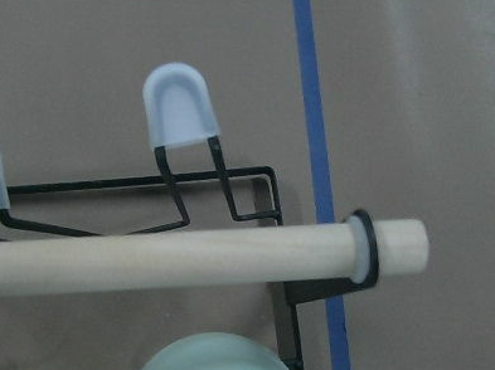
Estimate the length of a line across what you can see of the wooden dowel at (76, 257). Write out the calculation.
Actual size: about 1.3 cm
Opposite edges: (76, 238), (78, 292)
Apparent size = sqrt((78 - 76)^2 + (292 - 238)^2) = 54 px
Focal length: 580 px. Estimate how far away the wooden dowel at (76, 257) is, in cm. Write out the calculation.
Distance = focal length * actual size / apparent size = 580 * 1.3 / 54 = 14.0 cm
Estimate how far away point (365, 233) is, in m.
0.143
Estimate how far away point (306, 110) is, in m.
0.341
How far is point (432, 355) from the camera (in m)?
0.316
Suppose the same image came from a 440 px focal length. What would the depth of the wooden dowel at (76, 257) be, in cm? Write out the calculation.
Distance = focal length * actual size / apparent size = 440 * 1.3 / 54 = 10.6 cm
